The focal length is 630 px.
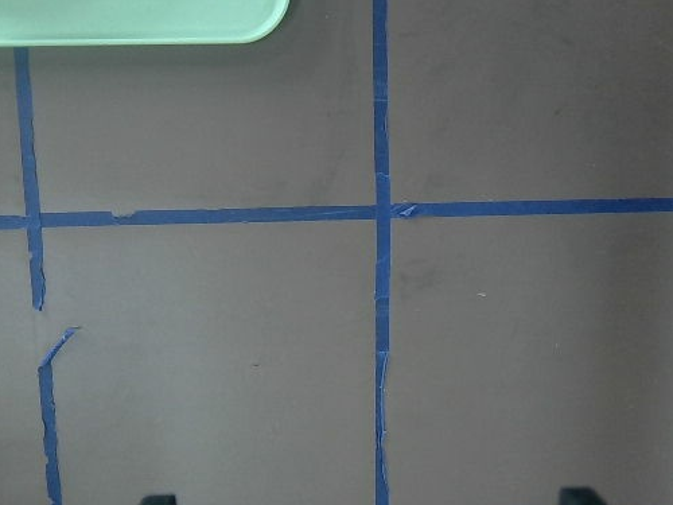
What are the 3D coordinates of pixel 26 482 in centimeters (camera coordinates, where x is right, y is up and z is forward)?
(-22.7, -16.9, 44.3)

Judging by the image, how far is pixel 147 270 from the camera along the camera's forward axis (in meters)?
0.435

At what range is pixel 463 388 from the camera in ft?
1.505

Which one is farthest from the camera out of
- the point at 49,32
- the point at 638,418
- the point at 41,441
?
the point at 638,418

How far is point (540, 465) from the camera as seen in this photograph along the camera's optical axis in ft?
1.536

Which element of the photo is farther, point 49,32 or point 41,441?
point 41,441

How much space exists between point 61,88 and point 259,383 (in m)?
0.244

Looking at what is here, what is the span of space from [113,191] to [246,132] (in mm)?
100

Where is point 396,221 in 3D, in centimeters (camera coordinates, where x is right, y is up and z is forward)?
(4.2, 2.2, 44.3)

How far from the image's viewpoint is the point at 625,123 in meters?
0.448

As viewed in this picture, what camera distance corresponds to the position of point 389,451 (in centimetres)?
45.9

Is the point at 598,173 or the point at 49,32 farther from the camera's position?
the point at 598,173

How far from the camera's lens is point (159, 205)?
1.415 ft

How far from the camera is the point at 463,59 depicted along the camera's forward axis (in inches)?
17.16

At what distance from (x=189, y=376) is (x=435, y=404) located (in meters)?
0.181

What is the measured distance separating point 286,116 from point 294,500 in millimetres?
279

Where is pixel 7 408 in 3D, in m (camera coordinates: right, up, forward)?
(-0.237, -0.112, 0.437)

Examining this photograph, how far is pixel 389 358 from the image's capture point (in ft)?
1.485

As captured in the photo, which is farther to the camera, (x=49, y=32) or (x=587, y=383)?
(x=587, y=383)

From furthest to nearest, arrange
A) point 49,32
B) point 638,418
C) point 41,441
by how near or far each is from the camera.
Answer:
point 638,418, point 41,441, point 49,32

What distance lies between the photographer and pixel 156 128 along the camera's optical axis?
426 mm

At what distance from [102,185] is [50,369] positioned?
0.137 meters

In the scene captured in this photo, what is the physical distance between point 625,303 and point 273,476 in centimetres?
28.7
